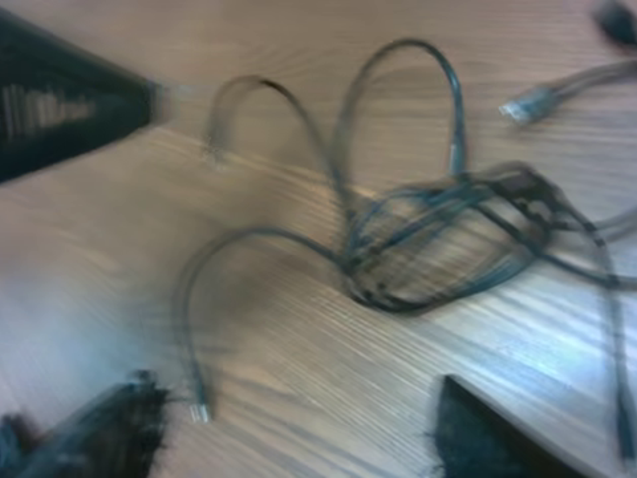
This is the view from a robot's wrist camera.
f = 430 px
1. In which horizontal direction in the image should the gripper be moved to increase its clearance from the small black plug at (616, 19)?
left
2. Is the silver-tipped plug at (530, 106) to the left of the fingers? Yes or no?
no
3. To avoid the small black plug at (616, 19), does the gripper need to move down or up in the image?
down
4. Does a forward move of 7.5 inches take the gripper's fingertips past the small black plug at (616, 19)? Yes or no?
no
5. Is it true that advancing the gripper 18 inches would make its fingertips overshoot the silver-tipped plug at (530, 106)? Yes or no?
yes
